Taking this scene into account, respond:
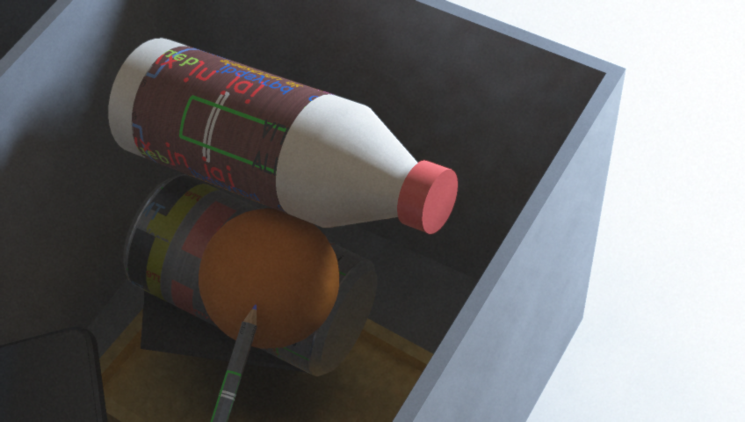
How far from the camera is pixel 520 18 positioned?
3.095 ft

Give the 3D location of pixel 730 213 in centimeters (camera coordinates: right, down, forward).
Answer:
(22.1, 0.1, 84.1)

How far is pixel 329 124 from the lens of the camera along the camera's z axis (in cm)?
60.3

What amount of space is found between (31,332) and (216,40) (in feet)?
0.630

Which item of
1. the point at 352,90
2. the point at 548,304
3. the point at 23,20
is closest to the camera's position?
the point at 548,304

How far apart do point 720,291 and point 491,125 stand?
0.206 metres

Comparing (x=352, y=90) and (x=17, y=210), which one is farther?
(x=352, y=90)

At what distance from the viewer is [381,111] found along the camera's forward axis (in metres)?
0.736

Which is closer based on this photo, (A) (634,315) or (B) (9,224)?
(B) (9,224)

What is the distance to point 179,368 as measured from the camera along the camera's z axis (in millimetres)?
784

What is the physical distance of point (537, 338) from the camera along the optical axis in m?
0.691

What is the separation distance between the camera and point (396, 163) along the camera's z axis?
60.2 cm

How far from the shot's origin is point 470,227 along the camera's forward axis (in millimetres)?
777

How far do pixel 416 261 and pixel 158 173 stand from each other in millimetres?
164

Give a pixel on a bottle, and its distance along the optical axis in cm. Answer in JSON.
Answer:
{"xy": [272, 140], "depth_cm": 61.0}

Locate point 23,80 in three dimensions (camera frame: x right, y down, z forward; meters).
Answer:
(-0.167, -0.062, 0.650)

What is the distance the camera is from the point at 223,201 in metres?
0.713

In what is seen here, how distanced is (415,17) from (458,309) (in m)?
0.211
